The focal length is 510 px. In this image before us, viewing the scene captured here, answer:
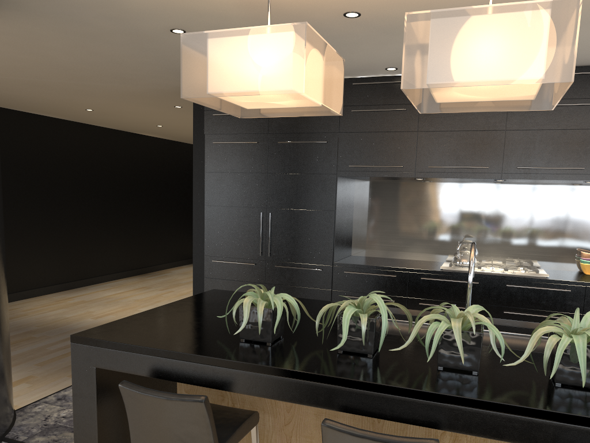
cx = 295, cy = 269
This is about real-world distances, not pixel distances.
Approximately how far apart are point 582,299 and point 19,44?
489 cm

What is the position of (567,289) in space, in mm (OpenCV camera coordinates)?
(2246, 161, 4196)

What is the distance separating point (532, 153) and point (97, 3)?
3381mm

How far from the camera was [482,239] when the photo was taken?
16.5ft

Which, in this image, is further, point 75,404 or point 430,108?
point 430,108

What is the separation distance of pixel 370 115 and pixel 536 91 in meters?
2.80

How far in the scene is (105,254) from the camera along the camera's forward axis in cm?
917

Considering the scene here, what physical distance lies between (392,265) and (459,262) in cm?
61

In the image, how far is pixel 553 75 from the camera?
1.62 metres

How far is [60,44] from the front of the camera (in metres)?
3.87

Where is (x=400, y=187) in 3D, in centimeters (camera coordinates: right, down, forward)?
(109, -86, 526)

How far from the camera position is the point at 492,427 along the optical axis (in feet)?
5.04

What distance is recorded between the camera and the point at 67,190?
821cm

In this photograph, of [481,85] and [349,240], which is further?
[349,240]

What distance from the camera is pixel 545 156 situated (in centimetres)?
414

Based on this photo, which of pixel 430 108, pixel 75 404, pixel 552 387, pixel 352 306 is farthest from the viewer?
pixel 430 108

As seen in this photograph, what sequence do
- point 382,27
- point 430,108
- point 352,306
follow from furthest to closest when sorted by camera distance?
point 382,27, point 430,108, point 352,306

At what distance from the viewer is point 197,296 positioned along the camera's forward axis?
2.92 metres

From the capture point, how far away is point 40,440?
115 inches

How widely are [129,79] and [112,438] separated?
3.92m

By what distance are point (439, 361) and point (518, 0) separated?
83.7 inches

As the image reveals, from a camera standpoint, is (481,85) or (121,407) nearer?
(481,85)

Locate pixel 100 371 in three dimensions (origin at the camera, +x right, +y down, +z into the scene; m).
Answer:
(-0.80, 0.41, 2.08)
